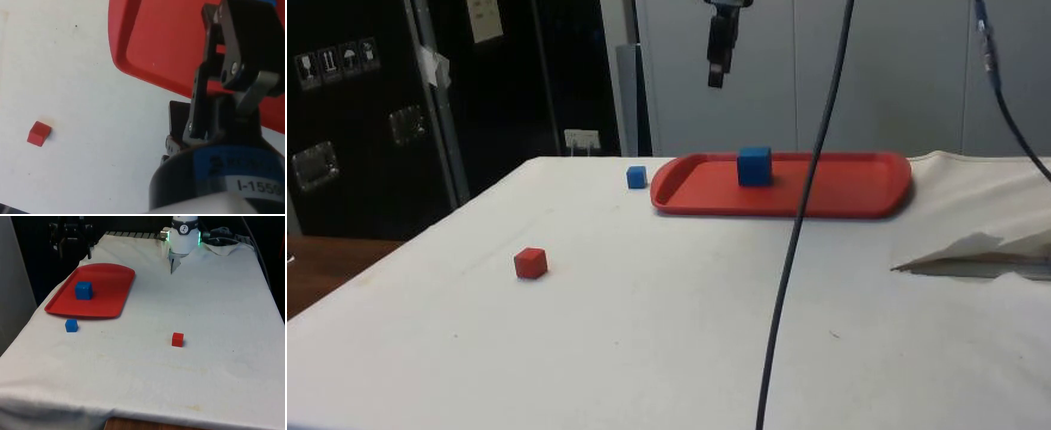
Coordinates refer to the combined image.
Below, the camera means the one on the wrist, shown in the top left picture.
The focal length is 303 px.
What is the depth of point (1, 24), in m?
0.455
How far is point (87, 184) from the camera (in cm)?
66.1
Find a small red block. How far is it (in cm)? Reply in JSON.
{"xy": [39, 133], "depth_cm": 55.1}
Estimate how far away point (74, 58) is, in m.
0.470
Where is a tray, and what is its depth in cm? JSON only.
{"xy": [163, 25], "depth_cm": 41.1}
